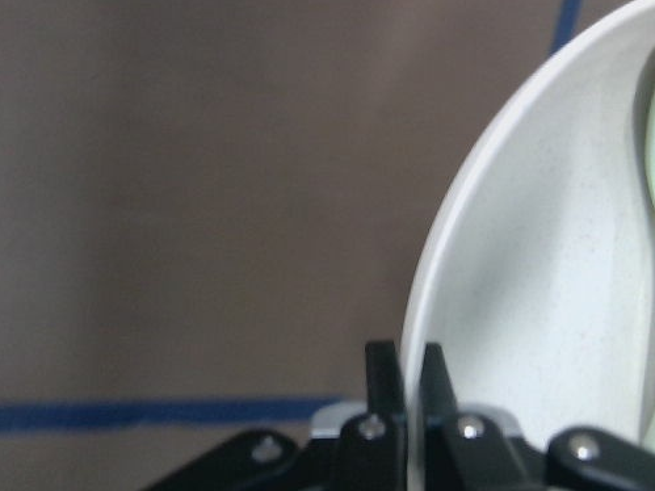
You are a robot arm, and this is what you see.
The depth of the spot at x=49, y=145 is 18.1cm.
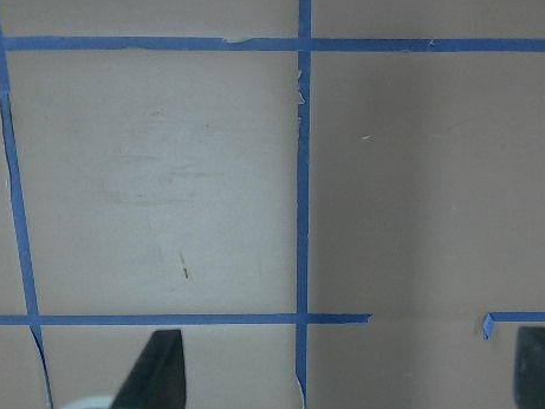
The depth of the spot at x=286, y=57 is 43.5cm.
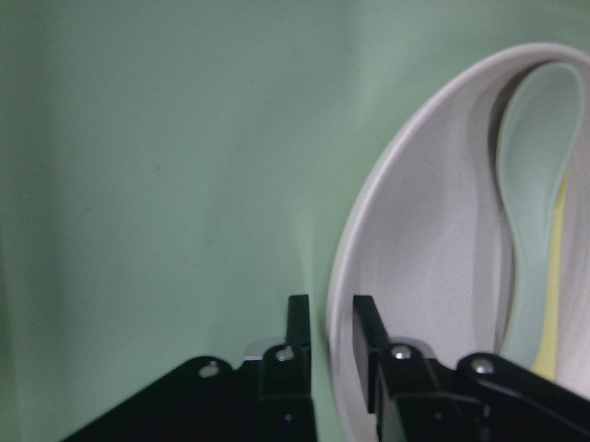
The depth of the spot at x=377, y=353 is 11.7cm.
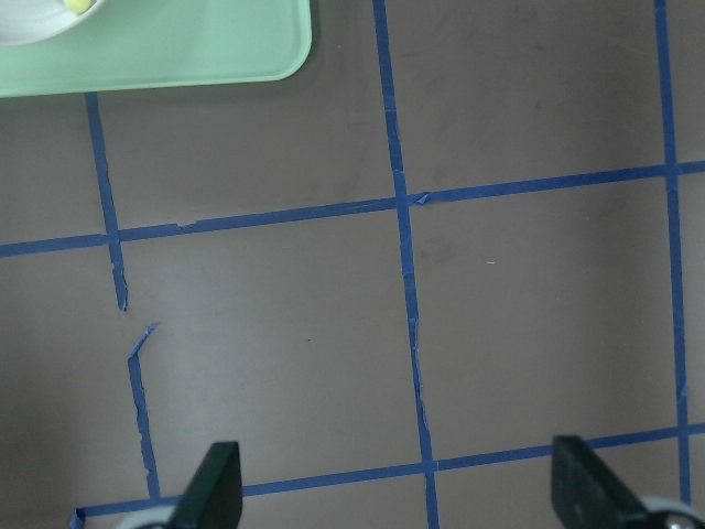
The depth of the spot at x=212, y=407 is 44.7cm.
